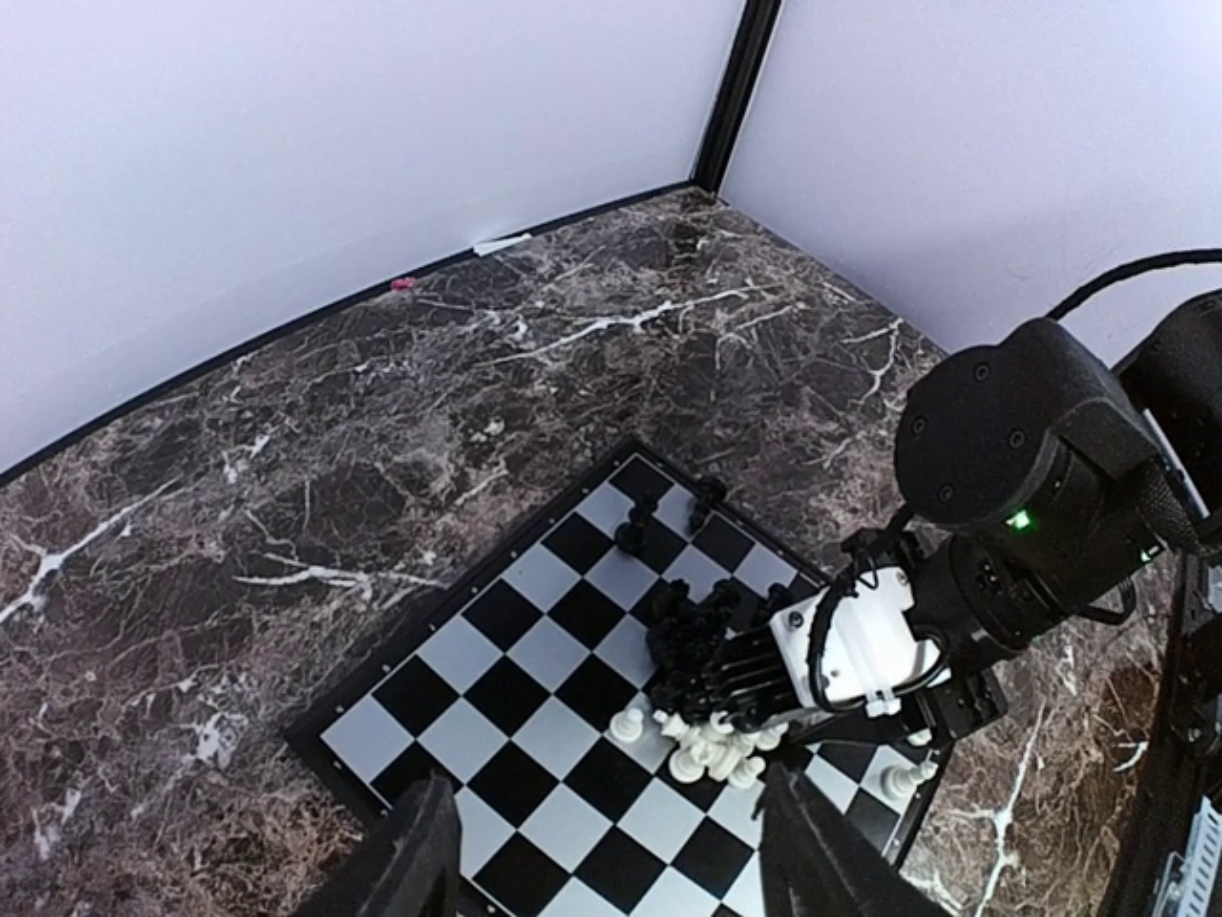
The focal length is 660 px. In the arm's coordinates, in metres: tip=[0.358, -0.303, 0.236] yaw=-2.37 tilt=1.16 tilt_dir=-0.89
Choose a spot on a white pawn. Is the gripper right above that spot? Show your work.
White pawn: at (902, 782)
Where the gripper would land: (510, 894)
Gap right in the image: about 0.204 m
Gap up in the image: about 0.049 m
Image right, in the arm's axes = (cos(yaw), sin(yaw)) = (cos(-2.37), sin(-2.37)) = (-0.717, -0.697)
Image up, in the arm's axes = (-sin(yaw), cos(yaw)) = (0.697, -0.717)
Move = gap right * image right + gap up * image up = 0.204 * (-0.717, -0.697) + 0.049 * (0.697, -0.717) = (-0.112, -0.177) m
Goal = tip + move = (0.358, -0.303) + (-0.112, -0.177) = (0.246, -0.480) m
Length of the move = sqrt((-0.112)^2 + (-0.177)^2) = 0.209 m
Lined up (within 0.02 m)? 0.209 >= 0.02, so no
